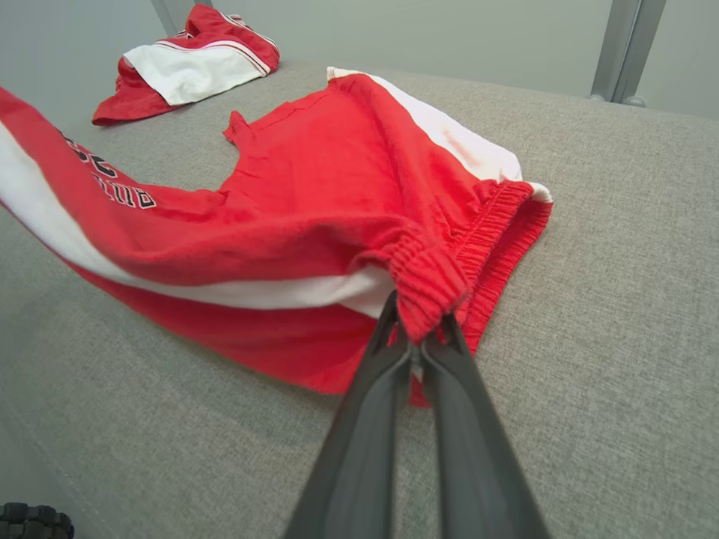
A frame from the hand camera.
* **farther from lens, the spot at pixel column 574, row 45 or the spot at pixel column 111, row 400:** The spot at pixel column 574, row 45.
* **the spot at pixel column 153, row 25 camera range:** 28.9 in.
* **viewer distance to the spot at pixel column 179, row 138:** 13.6 in.
* **the spot at pixel column 224, row 169 z distance from camera:** 11.6 in.
* **the spot at pixel column 153, row 25 to the spot at pixel column 574, row 45 dist:** 29.9 in.
* **which farther the spot at pixel column 632, row 326 vs the spot at pixel column 706, row 56:** The spot at pixel column 706, row 56.
